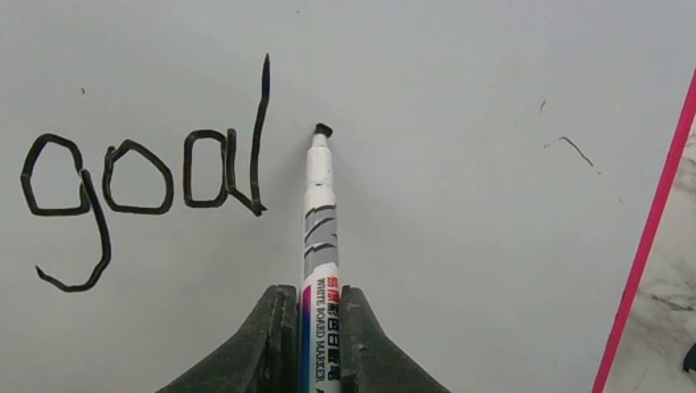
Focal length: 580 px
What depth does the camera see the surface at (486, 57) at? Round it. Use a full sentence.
The camera sees the surface at (486, 57) at a depth of 19 centimetres.
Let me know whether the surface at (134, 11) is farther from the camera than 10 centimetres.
Yes.
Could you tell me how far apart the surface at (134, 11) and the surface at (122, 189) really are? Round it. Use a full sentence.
The vector from the surface at (134, 11) to the surface at (122, 189) has a length of 6 centimetres.
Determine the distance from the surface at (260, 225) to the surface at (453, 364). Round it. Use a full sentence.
Taking depth into account, the surface at (260, 225) and the surface at (453, 364) are 11 centimetres apart.
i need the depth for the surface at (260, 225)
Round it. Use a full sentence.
From the lens, the surface at (260, 225) is about 21 centimetres away.
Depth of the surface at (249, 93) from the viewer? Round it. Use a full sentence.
Seen from the camera, the surface at (249, 93) lies at a depth of 19 centimetres.
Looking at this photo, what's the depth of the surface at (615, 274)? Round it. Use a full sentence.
The surface at (615, 274) is at a depth of 24 centimetres.
